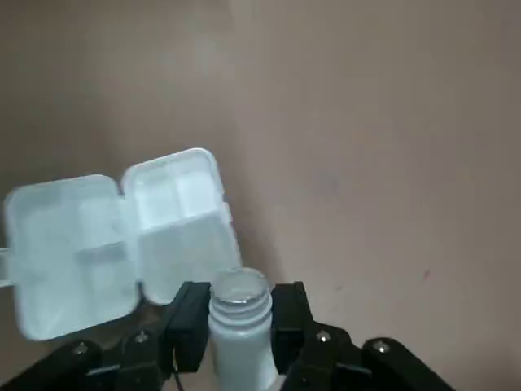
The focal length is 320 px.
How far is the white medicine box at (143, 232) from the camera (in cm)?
21.5
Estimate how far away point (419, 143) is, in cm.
28.8
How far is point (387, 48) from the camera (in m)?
0.301
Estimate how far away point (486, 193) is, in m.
0.286
